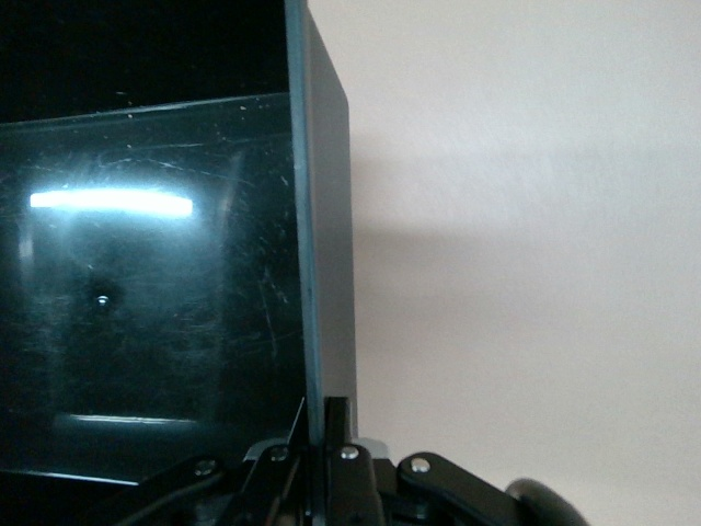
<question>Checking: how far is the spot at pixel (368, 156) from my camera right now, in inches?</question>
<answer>About 14.1in.</answer>
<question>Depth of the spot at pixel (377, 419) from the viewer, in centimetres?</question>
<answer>About 39.1cm.</answer>
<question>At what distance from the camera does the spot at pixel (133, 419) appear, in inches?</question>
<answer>About 9.9in.</answer>
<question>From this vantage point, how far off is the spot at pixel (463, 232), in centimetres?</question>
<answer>About 35.2cm.</answer>
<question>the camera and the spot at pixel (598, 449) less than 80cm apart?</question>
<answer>Yes.</answer>
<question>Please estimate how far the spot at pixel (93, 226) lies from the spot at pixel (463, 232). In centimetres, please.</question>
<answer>About 26.5cm.</answer>
